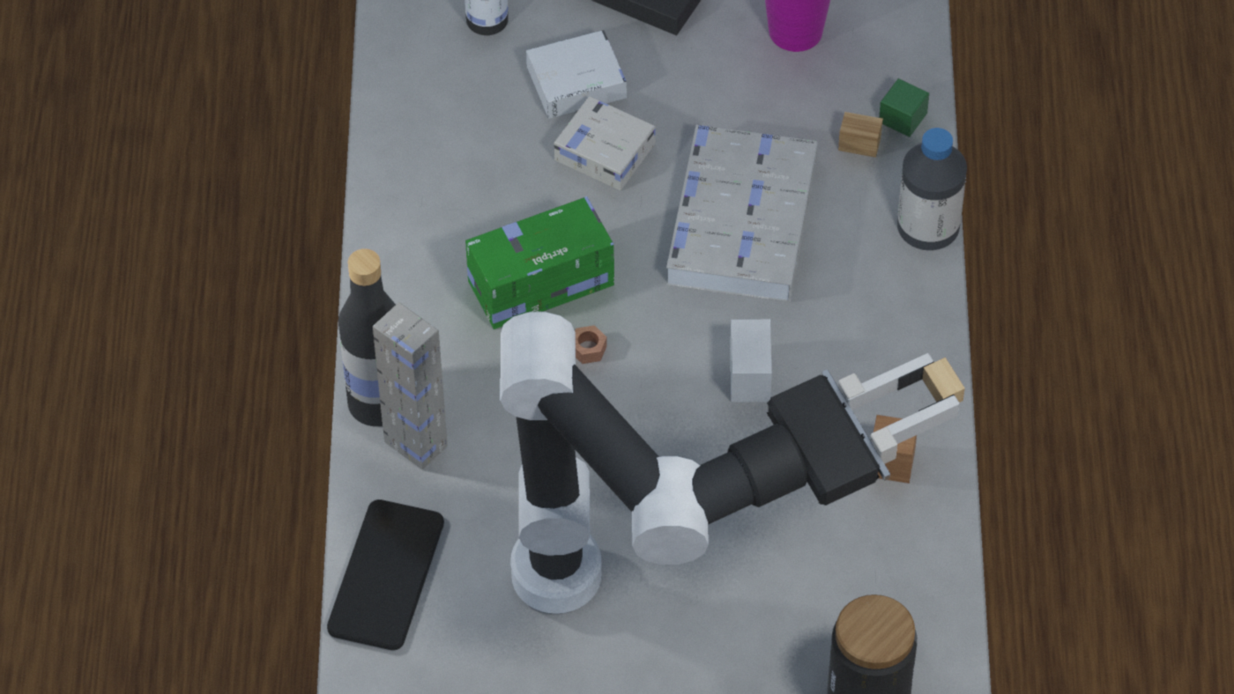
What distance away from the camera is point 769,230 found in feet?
12.210

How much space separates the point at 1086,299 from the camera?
4.654 metres

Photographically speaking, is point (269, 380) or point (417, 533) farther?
point (269, 380)

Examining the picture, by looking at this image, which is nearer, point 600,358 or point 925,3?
point 600,358

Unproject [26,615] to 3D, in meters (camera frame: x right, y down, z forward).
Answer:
(-0.696, 0.316, 4.399)

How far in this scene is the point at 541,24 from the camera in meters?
3.914

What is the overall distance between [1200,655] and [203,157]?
1.420 meters

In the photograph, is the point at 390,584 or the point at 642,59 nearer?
the point at 390,584

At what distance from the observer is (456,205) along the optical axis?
3.779 metres

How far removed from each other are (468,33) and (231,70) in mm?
1022

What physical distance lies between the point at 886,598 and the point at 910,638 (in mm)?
47

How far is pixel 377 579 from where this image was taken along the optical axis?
11.540ft

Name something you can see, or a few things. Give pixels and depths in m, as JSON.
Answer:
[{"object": "box", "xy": [605, 143], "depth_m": 3.785}]

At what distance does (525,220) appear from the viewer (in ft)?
12.071

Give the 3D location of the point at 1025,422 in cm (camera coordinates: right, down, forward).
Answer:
(49.8, 9.2, 454.9)

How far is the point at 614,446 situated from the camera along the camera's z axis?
3.202 m

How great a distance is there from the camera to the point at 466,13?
3898 mm

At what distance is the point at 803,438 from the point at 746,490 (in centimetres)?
7.2
